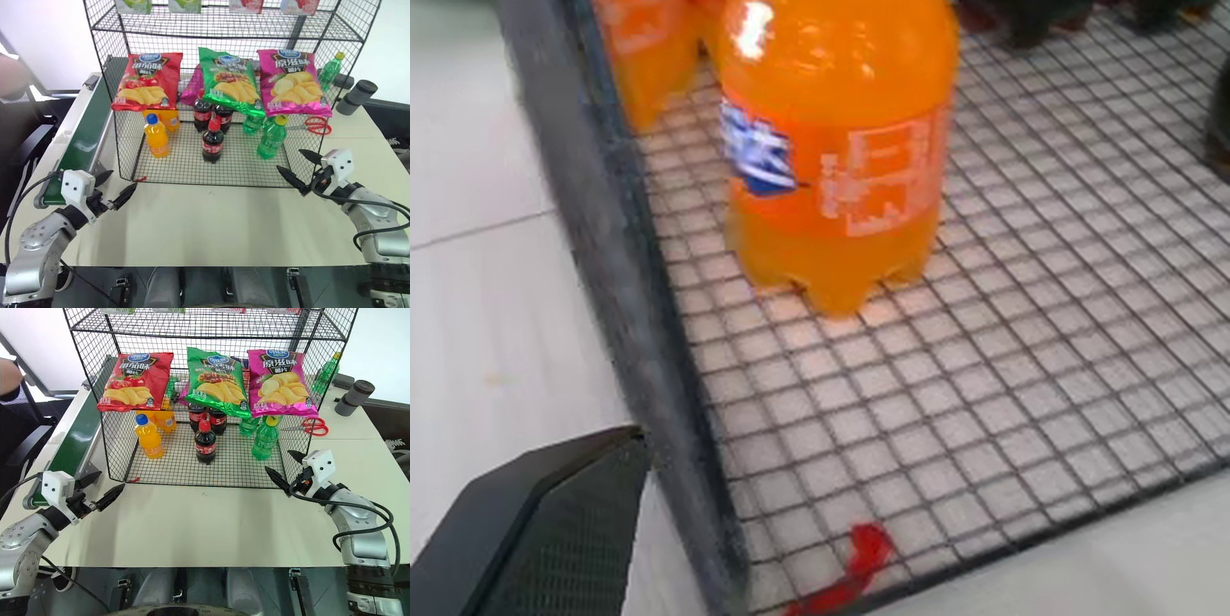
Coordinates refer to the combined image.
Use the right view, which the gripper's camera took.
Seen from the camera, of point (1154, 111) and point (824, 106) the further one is point (1154, 111).
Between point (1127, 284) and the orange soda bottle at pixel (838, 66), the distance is 4.9 inches.
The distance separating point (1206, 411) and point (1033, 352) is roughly 2.0 inches.
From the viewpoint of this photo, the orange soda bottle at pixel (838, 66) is 8.5 inches away.
